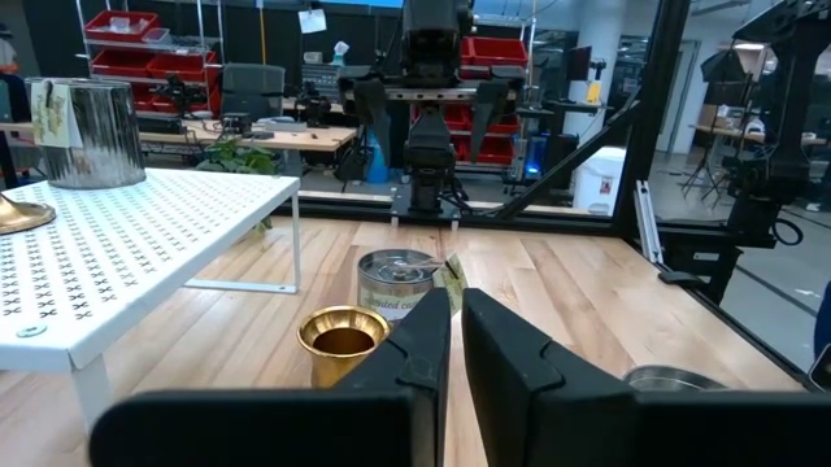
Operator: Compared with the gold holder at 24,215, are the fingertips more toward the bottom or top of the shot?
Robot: bottom
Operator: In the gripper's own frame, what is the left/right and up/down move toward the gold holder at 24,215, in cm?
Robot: left by 28.2, down by 2.8
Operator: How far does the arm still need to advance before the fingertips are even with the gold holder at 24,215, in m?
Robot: 0.176
